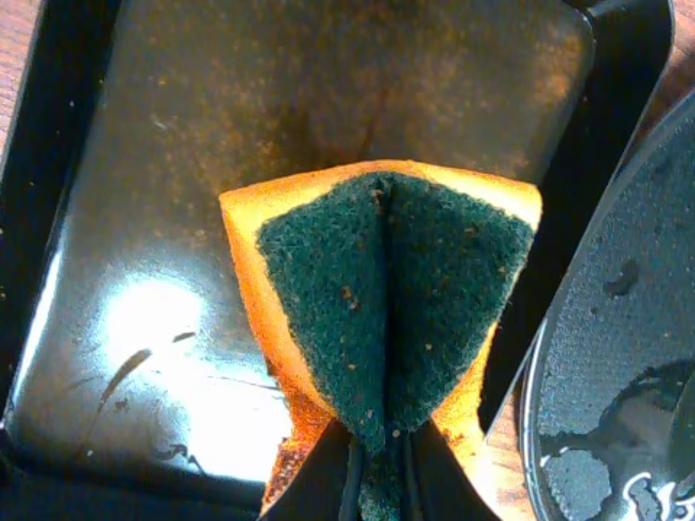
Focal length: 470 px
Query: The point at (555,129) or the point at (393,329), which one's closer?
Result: The point at (393,329).
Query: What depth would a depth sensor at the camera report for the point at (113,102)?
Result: Around 17.0 cm.
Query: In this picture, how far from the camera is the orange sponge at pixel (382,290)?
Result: Around 8.0 cm.
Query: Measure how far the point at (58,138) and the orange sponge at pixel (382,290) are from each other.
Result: Around 13.3 cm.
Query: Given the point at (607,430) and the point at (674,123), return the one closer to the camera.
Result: The point at (674,123).
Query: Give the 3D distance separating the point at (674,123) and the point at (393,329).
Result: Around 18.8 cm.
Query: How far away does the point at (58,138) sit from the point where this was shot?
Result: Around 15.7 cm.
